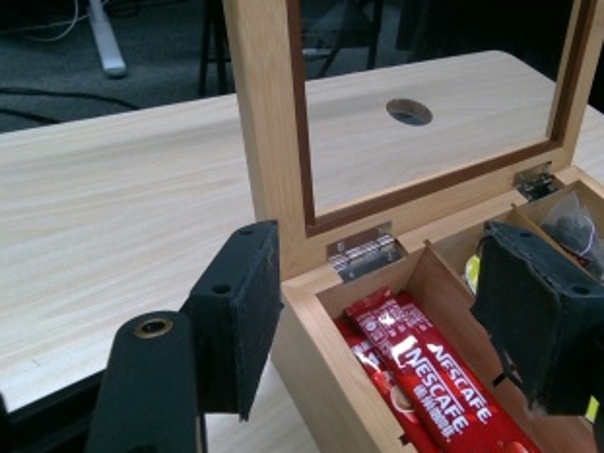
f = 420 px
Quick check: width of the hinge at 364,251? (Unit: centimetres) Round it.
2 cm

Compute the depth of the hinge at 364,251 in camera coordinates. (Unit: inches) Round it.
8 in

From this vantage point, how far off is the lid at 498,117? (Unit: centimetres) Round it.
24 cm

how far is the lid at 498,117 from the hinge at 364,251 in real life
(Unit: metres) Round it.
0.11 m

